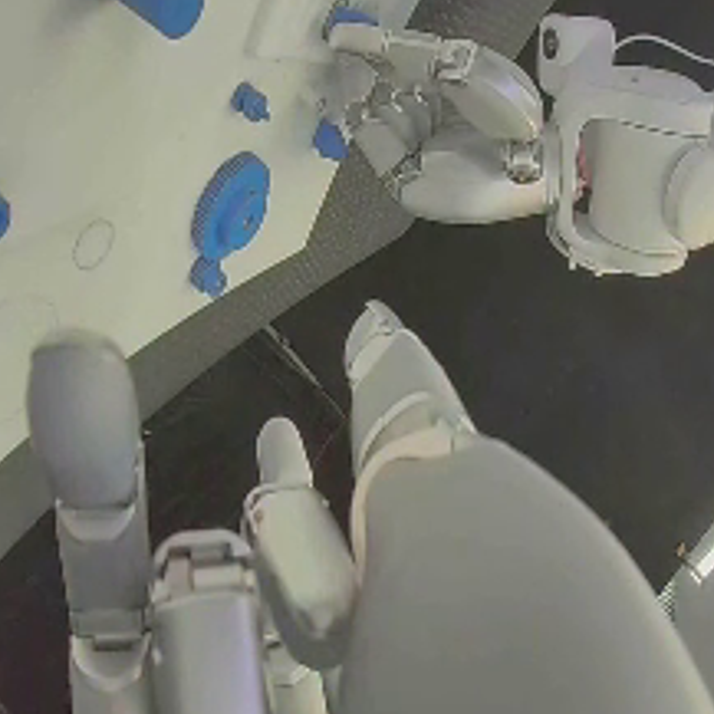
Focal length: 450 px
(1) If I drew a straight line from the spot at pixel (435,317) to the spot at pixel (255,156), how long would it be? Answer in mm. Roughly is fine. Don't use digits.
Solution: Eight hundred fourteen millimetres
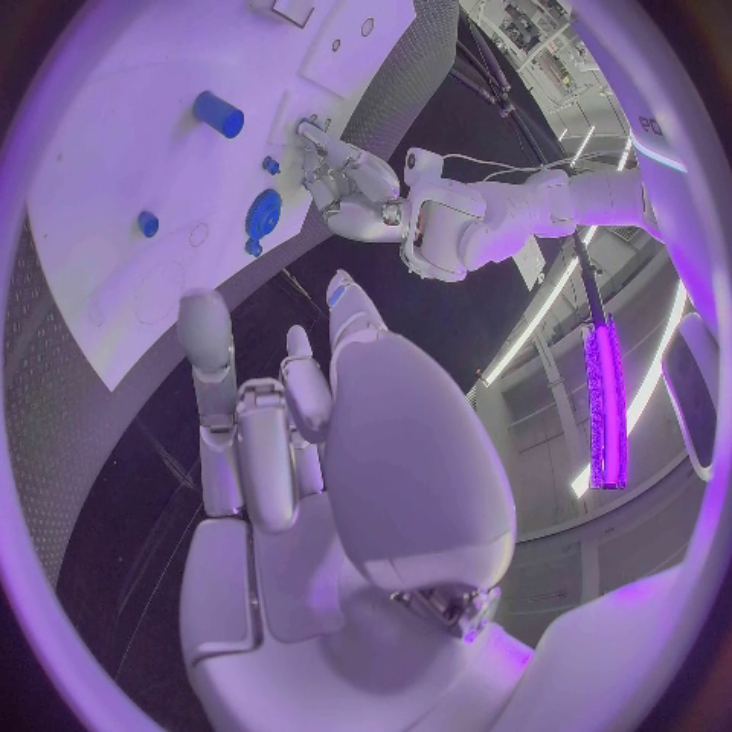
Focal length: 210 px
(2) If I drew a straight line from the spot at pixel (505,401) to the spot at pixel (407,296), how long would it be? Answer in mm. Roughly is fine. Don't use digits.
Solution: Two thousand one hundred twenty-two millimetres
